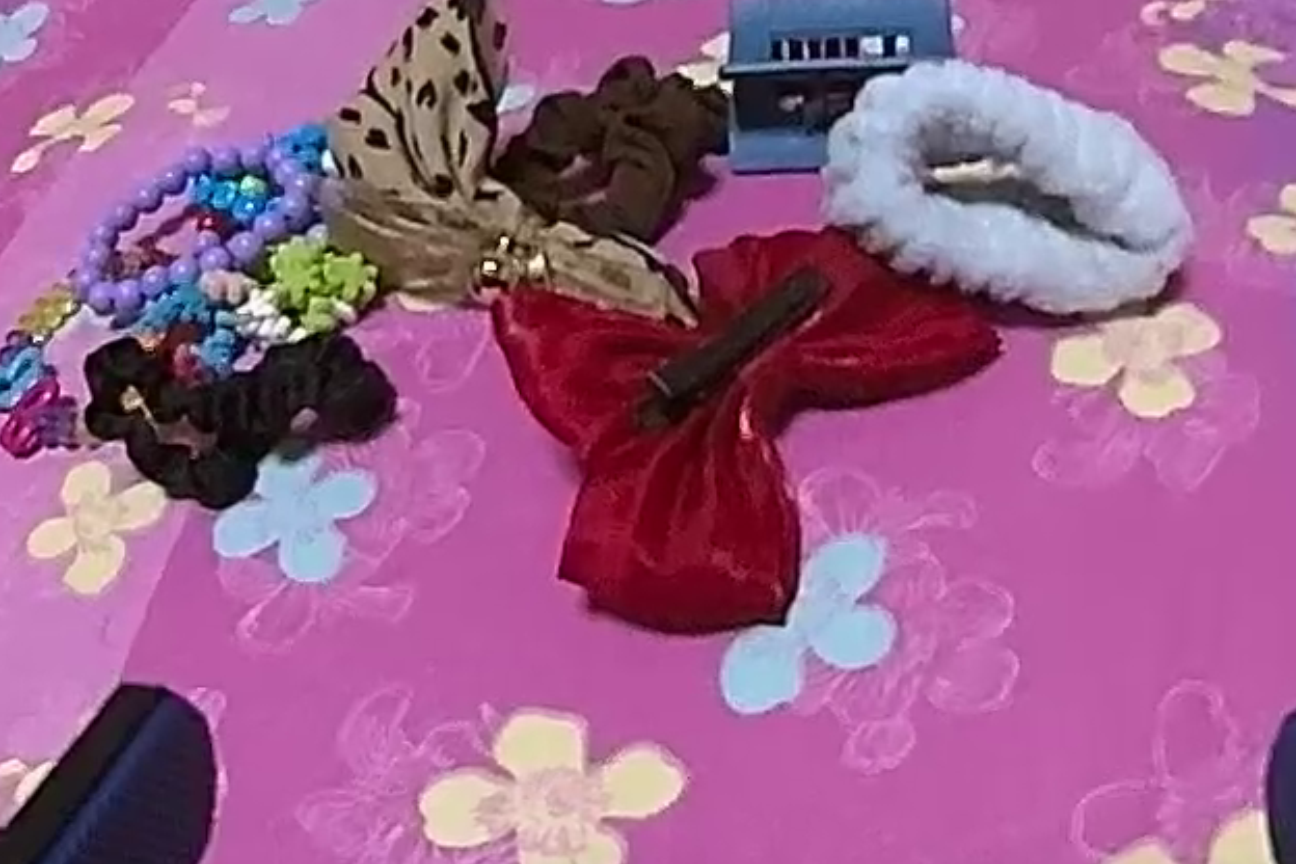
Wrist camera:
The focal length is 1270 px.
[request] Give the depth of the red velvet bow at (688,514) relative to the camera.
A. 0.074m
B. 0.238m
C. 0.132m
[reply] B.
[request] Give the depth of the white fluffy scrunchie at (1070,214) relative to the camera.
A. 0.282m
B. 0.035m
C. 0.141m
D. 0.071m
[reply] A.
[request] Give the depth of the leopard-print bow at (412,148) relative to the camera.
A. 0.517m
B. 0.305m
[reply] B.
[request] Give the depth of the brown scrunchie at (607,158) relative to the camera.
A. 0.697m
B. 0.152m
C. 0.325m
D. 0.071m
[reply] C.
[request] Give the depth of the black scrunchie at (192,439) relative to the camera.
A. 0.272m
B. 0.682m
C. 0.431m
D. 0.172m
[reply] A.
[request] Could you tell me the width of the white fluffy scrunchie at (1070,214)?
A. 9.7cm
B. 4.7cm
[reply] B.
